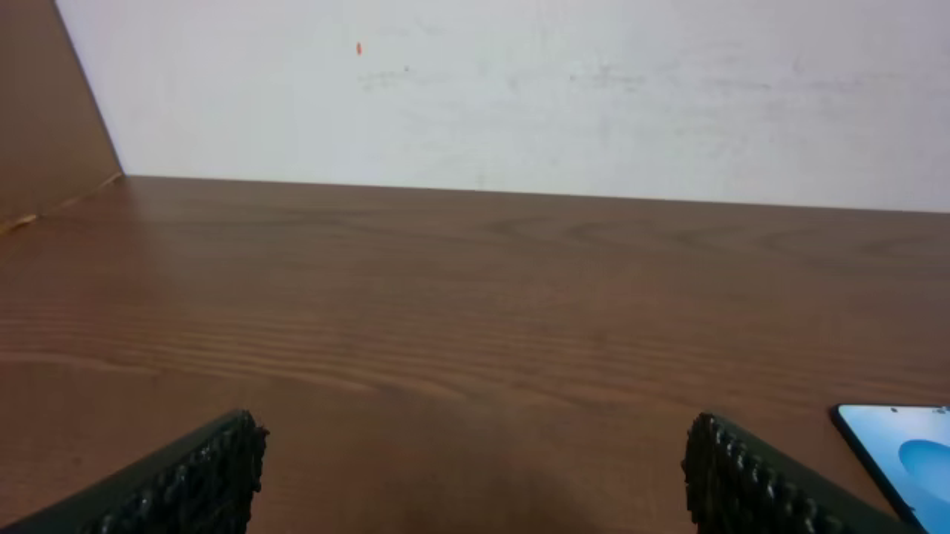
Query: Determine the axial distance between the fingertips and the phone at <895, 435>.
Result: Approximately 0.143 metres.
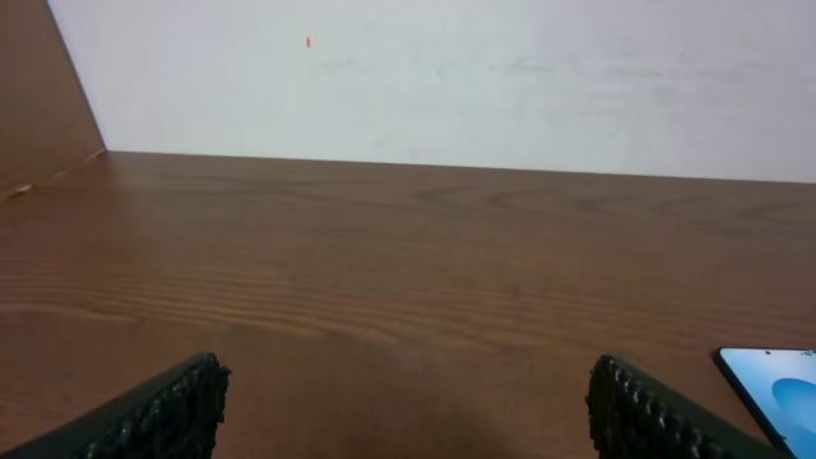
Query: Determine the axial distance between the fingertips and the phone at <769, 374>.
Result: Approximately 0.143 metres.
